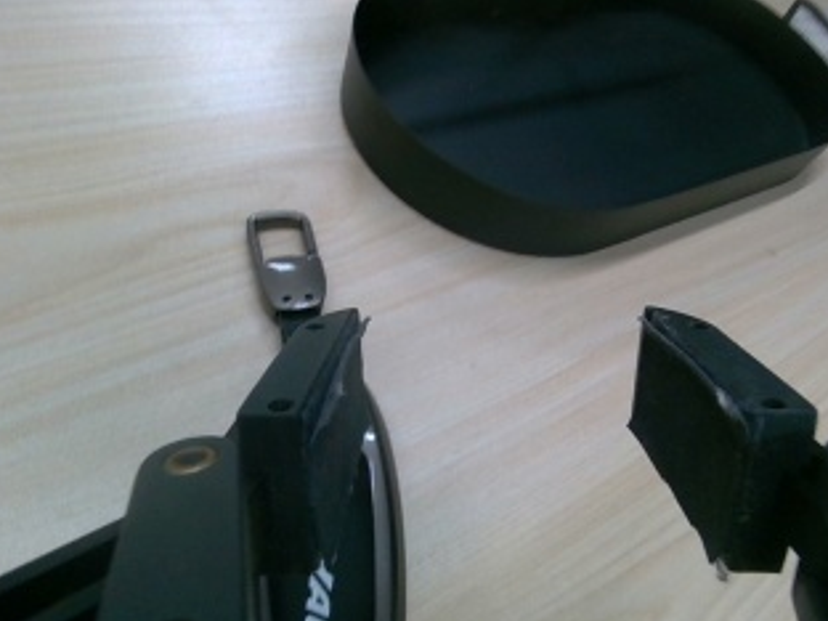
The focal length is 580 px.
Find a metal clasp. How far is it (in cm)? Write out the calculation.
Position in the image: (290, 274)
Endpoints: (258, 269), (318, 255)
Span in the image = √((318 - 258)² + (269 - 255)²) = 62 px
True span ≈ 1.9 cm
Depth = focal length · true span / span in the image = 580 · 1.9 / 62 = 17.8 cm
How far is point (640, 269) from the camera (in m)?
0.241
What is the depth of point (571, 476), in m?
0.182
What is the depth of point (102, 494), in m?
0.142
